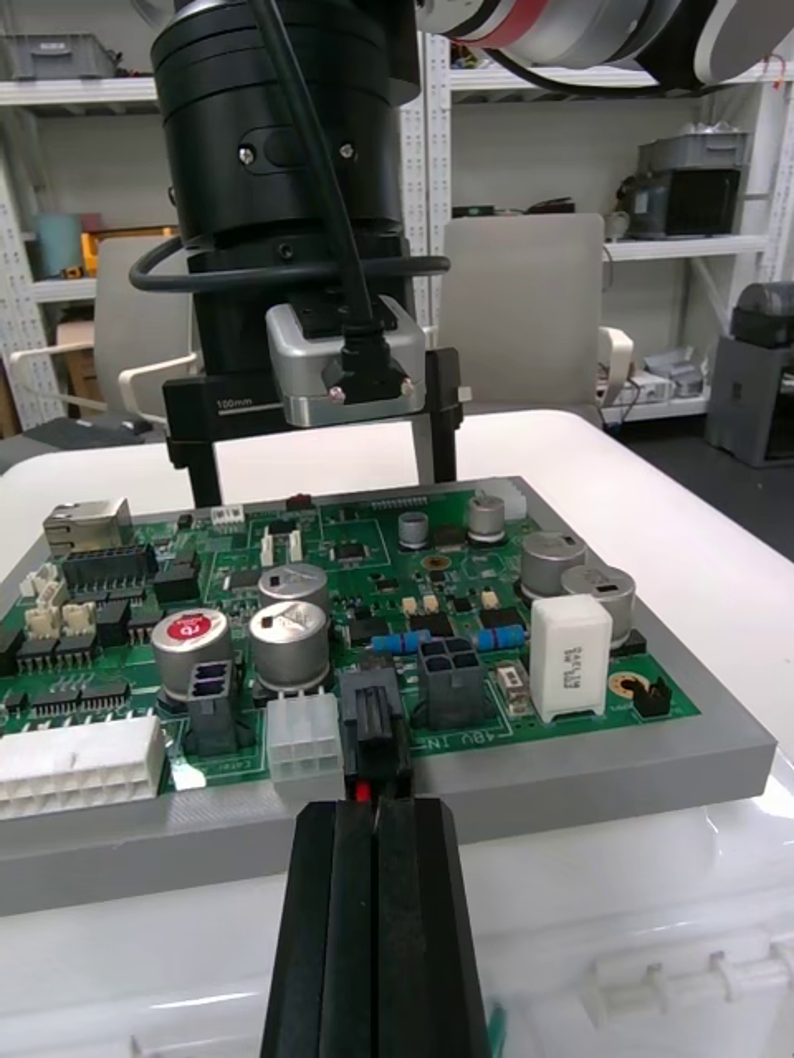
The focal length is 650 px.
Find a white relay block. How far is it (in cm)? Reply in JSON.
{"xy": [566, 650], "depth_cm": 13.2}
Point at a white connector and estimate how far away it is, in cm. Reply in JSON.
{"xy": [303, 748], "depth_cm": 12.5}
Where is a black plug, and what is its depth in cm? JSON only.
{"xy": [373, 719], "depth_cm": 12.4}
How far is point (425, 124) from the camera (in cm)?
215.2
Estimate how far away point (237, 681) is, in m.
0.15
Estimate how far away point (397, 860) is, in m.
0.09
